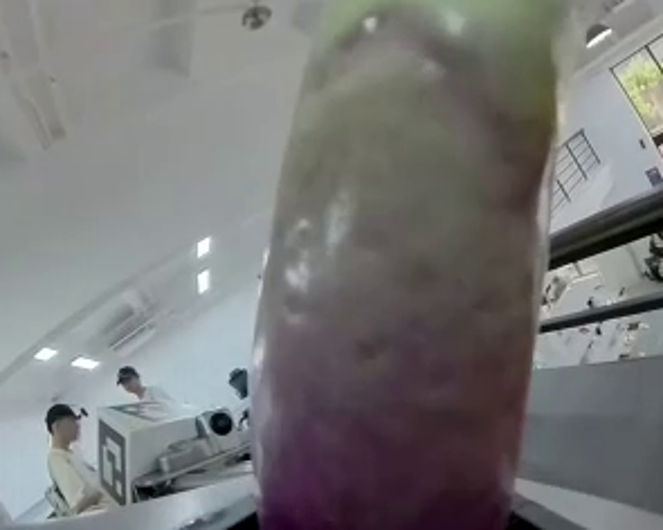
Point column 225, row 21 lies at roughly 2.65 m from the camera.
In this image, the depth of point column 601, row 225 is roughly 0.57 m.
The actual distance between point column 601, row 225 and point column 243, row 77 is close to 3.34 m.
Relative to the camera, point column 614, row 333 sits at a depth of 3.98 m.
From the viewpoint of this photo, point column 203, row 59 is 2.78 m away.
The 3D distance between point column 203, row 59 and point column 225, row 21 comes to 0.38 m.
Checking point column 243, row 77 against point column 122, row 418, the farther from the camera turns out to be point column 243, row 77.
Point column 126, row 180 lies at roughly 2.57 m from the camera.
